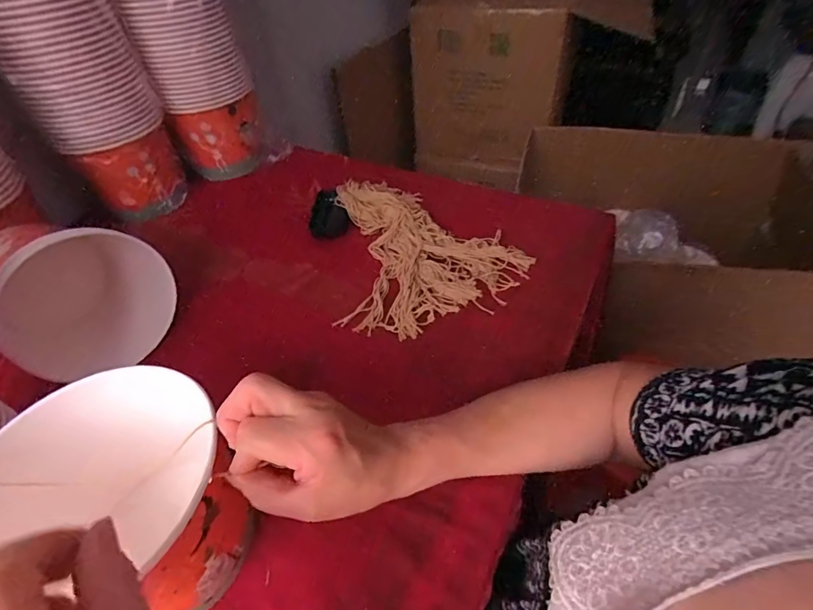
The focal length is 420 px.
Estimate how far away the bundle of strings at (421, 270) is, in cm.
59.4
